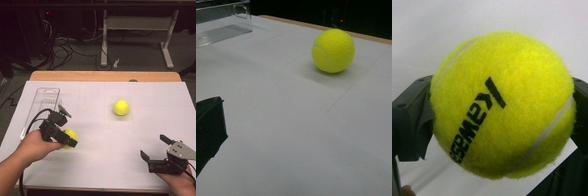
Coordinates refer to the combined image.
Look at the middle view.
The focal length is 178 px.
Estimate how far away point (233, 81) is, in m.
0.27
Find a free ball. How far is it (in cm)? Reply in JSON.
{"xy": [333, 51], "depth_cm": 24.8}
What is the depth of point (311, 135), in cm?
18.5
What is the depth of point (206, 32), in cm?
37.4
